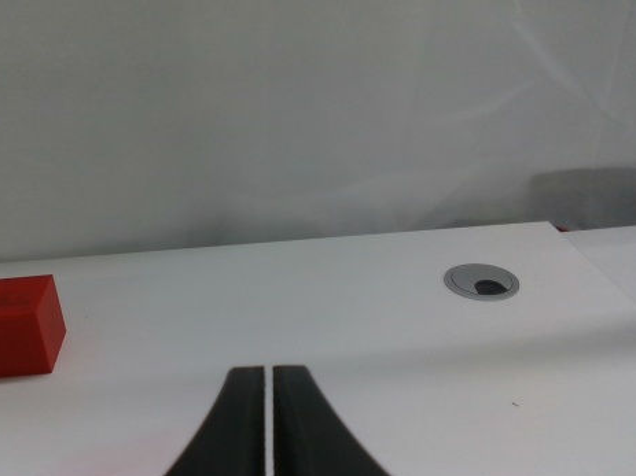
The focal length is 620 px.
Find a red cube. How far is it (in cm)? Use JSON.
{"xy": [13, 327], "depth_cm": 40.8}
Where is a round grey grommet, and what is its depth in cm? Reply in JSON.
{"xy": [484, 283], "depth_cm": 49.6}
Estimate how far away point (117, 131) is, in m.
0.544
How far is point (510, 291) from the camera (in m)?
0.485
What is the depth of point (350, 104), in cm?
56.3
